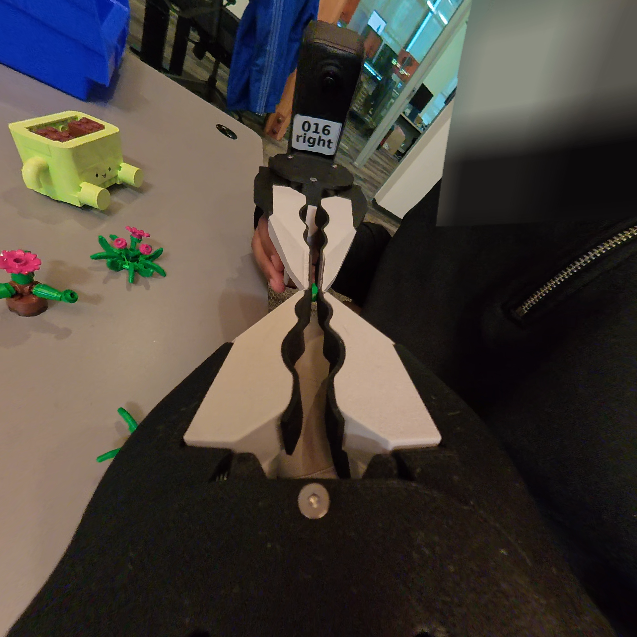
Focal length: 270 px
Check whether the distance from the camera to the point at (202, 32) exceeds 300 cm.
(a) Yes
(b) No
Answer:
(b) No
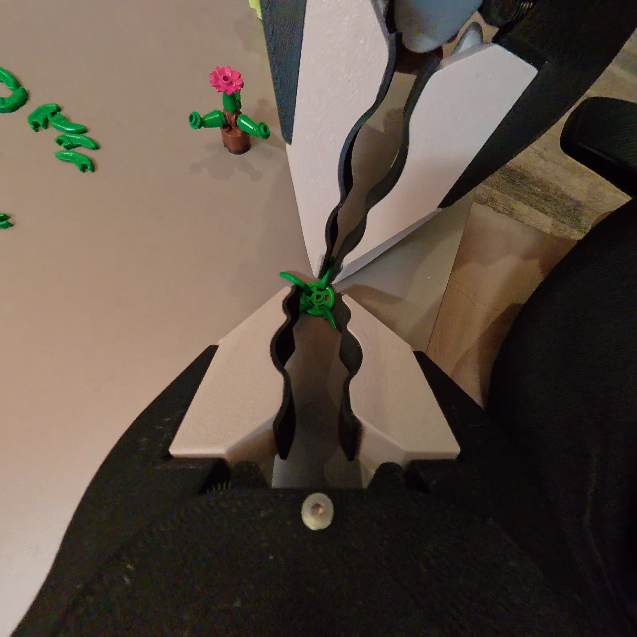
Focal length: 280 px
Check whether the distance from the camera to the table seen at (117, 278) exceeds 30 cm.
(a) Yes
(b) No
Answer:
(b) No
